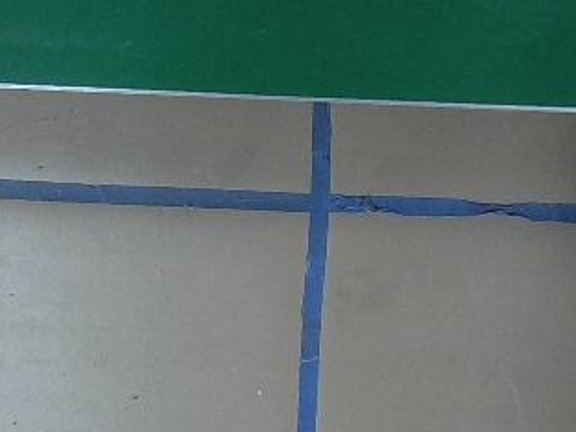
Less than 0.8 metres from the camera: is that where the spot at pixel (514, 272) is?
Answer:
Yep
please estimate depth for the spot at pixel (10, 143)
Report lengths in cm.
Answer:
44.7 centimetres
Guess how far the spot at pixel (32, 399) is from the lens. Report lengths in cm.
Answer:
45.8 centimetres
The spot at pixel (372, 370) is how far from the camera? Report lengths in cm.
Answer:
46.0 centimetres
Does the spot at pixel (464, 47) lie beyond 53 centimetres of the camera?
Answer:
Nope
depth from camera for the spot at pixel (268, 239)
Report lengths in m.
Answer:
0.454 metres
